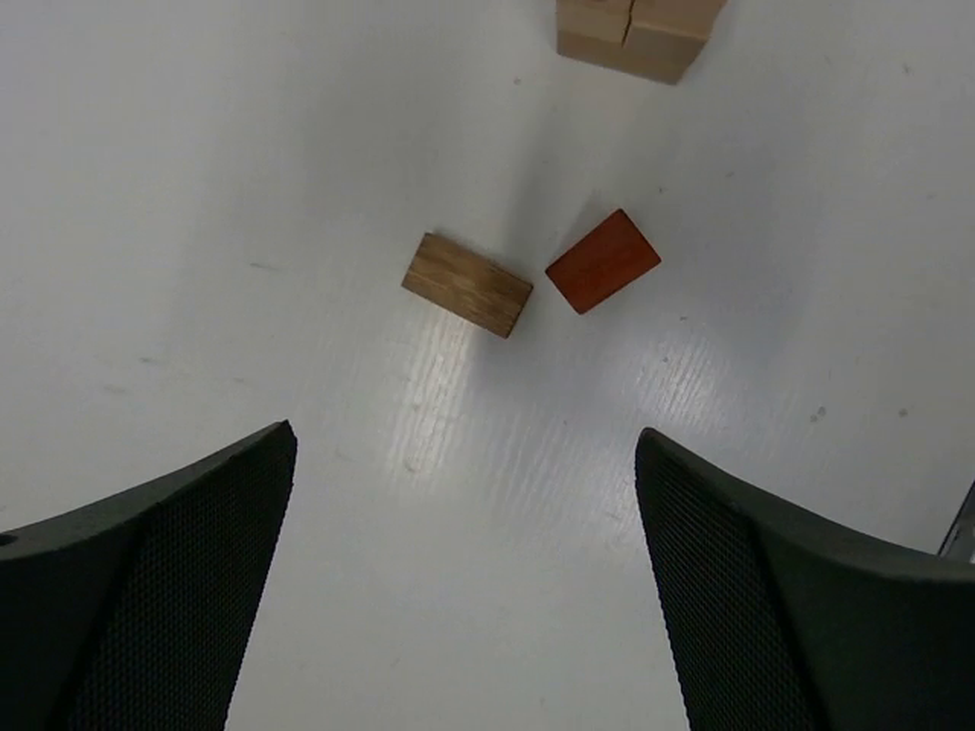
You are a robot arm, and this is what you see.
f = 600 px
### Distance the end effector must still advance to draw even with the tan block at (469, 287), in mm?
About 136 mm.

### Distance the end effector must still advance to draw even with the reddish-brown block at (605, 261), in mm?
About 132 mm.

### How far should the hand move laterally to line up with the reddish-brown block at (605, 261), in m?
0.059 m right.

